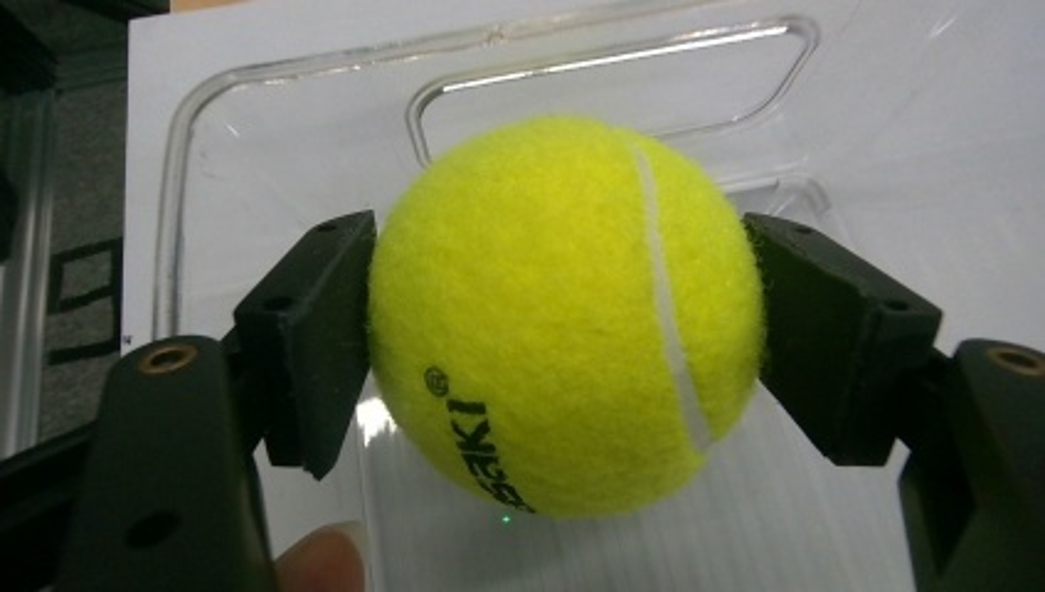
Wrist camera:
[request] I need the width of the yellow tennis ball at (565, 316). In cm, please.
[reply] 6.5 cm.
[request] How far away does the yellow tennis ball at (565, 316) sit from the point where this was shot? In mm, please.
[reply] 73 mm.
